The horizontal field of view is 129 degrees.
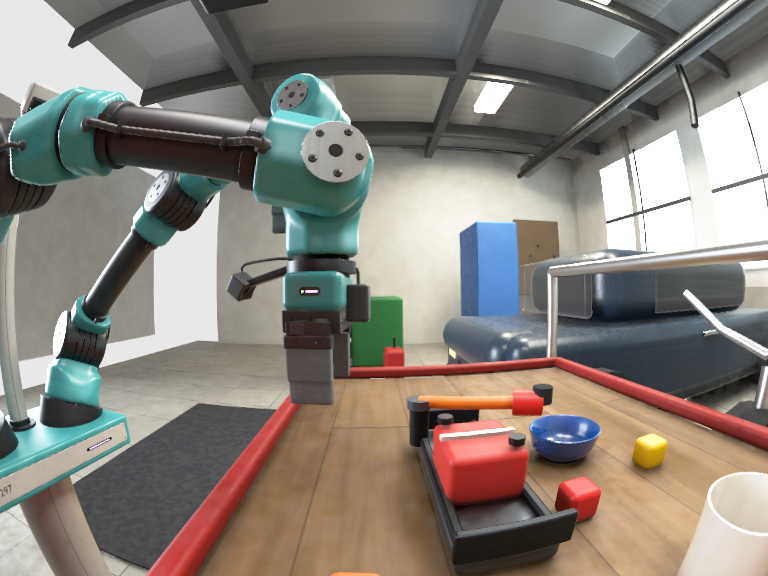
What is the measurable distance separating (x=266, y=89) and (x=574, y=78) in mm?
4834

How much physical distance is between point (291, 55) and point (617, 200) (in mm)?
6460

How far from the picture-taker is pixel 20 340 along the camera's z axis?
335.9cm

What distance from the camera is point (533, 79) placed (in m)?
4.00

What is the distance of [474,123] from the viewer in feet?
19.41

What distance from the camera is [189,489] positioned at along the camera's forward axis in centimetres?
146.9

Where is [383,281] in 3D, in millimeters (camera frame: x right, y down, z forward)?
(-11, -137, 7195)

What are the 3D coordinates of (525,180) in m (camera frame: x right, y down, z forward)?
(3.358, -2.551, 7.333)

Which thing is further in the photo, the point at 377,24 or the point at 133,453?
the point at 377,24

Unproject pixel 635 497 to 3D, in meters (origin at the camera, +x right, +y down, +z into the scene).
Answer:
(0.294, 0.245, 0.267)

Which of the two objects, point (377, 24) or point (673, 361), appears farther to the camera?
point (377, 24)

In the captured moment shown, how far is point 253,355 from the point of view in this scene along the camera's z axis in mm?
5751

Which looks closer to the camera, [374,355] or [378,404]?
[378,404]

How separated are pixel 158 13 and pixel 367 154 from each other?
455.0 centimetres

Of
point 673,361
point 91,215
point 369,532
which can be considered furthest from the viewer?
point 91,215

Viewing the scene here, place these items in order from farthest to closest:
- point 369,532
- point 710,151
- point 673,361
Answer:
point 710,151, point 673,361, point 369,532

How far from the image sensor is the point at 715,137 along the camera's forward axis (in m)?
2.92

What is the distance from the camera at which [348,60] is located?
12.820 feet

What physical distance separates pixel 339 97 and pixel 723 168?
6.16m

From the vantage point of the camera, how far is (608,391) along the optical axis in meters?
0.66

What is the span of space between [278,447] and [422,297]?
6.81 m

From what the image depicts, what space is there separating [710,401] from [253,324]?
7852mm

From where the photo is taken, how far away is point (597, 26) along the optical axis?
273.0 cm
